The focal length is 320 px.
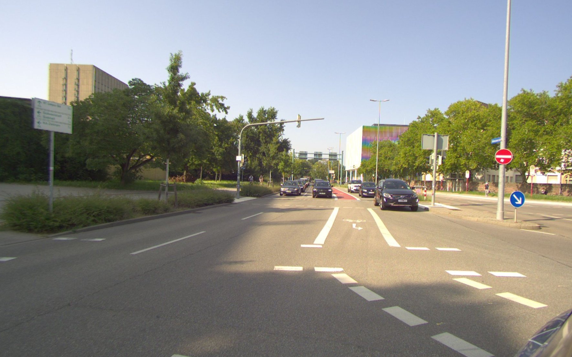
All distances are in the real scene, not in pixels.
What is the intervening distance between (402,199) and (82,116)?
1939 centimetres

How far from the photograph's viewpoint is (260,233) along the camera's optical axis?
8868 millimetres

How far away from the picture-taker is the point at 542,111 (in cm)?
4942

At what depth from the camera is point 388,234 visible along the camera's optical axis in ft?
29.7

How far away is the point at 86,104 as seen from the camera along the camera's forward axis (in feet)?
71.5

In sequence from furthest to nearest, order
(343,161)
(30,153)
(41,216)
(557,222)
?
(343,161) → (30,153) → (557,222) → (41,216)

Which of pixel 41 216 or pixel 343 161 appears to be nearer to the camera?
pixel 41 216

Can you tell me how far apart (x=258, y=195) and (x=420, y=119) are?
65896 millimetres

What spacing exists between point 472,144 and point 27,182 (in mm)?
60558

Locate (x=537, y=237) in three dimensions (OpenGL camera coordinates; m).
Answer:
(6.82, -1.54, -8.84)

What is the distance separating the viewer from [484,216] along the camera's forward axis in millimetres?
13228

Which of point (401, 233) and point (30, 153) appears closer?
point (401, 233)

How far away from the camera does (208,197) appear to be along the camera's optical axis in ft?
55.3

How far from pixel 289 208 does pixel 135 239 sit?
9698 millimetres

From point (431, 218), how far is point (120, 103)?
808 inches

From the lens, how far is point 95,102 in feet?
67.0

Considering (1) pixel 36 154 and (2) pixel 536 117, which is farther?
(2) pixel 536 117

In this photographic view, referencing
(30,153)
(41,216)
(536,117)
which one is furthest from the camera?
(536,117)

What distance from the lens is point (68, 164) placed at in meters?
27.2

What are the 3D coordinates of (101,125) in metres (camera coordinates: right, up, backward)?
(-11.40, 3.14, -19.67)

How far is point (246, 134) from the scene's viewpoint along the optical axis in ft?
258

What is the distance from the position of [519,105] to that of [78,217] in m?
61.9

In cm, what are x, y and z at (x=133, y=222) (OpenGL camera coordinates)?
(-511, -141, -1064)
